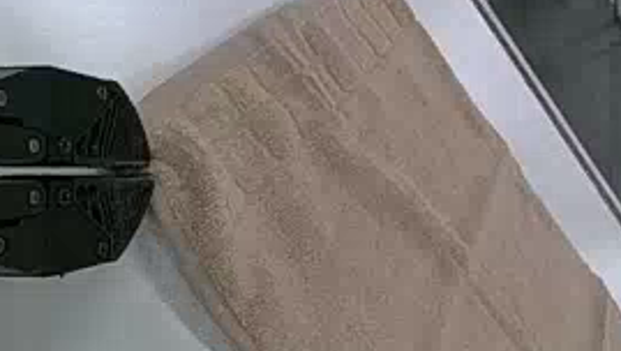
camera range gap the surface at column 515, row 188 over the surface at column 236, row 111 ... 7 in.
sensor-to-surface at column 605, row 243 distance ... 23 in.
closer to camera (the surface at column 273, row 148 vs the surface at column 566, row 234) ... The surface at column 273, row 148.
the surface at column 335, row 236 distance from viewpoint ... 11 in.
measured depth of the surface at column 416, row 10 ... 18 in.
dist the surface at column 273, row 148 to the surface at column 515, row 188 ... 11 in.
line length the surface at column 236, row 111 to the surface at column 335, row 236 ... 4 in.
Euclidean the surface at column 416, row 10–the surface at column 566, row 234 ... 11 in.
